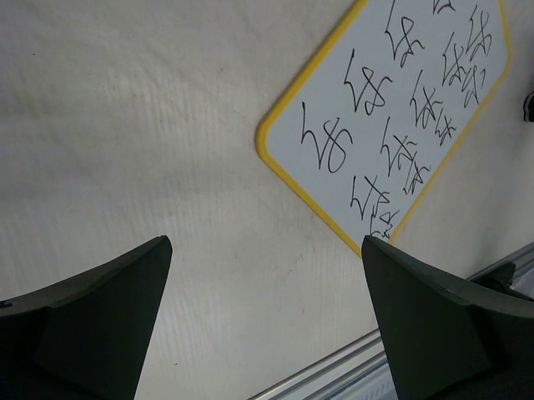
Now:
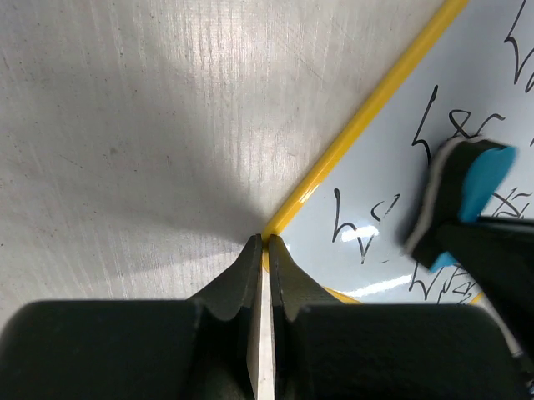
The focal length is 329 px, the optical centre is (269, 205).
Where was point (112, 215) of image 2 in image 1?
[214, 110]
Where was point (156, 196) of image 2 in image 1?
[237, 101]
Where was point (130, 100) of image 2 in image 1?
[231, 42]
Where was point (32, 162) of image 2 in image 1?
[182, 71]
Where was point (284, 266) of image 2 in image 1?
on the gripper
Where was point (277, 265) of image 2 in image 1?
on the gripper
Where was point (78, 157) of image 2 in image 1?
[204, 71]
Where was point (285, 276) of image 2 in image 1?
on the gripper
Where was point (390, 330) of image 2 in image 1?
on the gripper
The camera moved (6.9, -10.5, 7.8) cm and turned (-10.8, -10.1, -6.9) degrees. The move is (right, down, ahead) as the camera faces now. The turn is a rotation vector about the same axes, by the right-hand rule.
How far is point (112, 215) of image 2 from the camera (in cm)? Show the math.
In image 1: (214, 110)
Lens distortion: small
Without the rotation = (214, 110) rotated by (10.8, 10.1, 6.9) degrees = (287, 37)
Parallax in y = 37 − 215 = -178 px
Pixels from centre = 37 − 205 = -168 px
Depth = (focal length × move down − pixels from centre × move ahead) ÷ parallax = (329 × (-10.5) − (-168) × 7.8) ÷ (-178) = (-3454.5 − (-1310.4)) ÷ (-178) = -2144.1 ÷ (-178) = 12.0 cm
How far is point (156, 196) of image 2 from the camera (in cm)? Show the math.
In image 1: (237, 101)
Lens distortion: small
Without the rotation = (237, 101) rotated by (10.8, 10.1, 6.9) degrees = (313, 27)
Parallax in y = 27 − 196 = -169 px
Pixels from centre = 27 − 205 = -178 px
Depth = (focal length × move down − pixels from centre × move ahead) ÷ parallax = (329 × (-10.5) − (-178) × 7.8) ÷ (-169) = (-3454.5 − (-1388.4)) ÷ (-169) = -2066.1 ÷ (-169) = 12.2 cm
